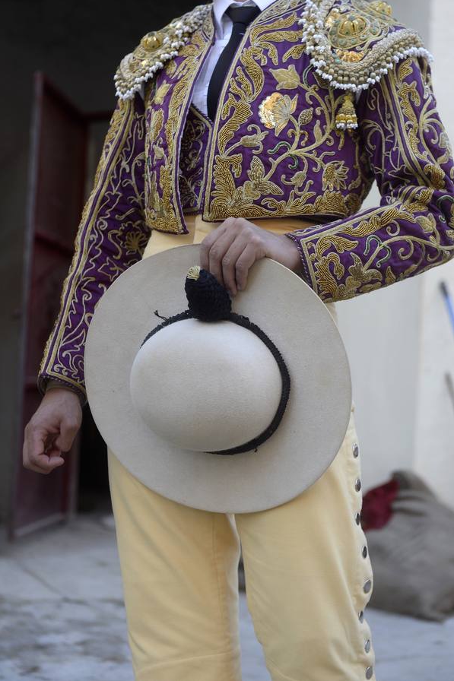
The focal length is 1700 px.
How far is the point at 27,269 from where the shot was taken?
8211mm

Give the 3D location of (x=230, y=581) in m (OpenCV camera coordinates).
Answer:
(0.00, 0.37, 2.63)

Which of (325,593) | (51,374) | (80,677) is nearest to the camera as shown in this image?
(325,593)

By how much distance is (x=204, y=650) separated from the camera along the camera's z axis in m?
2.51

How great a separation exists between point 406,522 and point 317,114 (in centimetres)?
409

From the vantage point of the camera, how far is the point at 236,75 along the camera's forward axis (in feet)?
8.59

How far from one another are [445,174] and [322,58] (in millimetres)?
274

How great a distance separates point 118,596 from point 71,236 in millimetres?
3460

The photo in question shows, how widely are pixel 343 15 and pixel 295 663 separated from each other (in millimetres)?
1021

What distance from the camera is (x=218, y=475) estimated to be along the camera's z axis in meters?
2.45

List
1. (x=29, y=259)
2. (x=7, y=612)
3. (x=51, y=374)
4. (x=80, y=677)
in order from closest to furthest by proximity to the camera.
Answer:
(x=51, y=374)
(x=80, y=677)
(x=7, y=612)
(x=29, y=259)

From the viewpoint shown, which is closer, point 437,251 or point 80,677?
point 437,251

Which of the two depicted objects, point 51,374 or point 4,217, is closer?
point 51,374

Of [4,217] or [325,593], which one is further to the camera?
[4,217]

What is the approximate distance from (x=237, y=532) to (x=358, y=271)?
471 mm

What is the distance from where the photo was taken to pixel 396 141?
2455 mm

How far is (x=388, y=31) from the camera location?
102 inches

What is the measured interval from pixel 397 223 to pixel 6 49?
8521 mm

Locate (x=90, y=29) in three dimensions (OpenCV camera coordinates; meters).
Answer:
(-0.86, -1.96, 10.70)

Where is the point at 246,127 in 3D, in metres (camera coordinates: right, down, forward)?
(0.03, -0.32, 2.55)

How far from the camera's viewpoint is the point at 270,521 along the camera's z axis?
2.37 metres

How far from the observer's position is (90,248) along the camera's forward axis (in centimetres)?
298

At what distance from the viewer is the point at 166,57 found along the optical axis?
287 centimetres
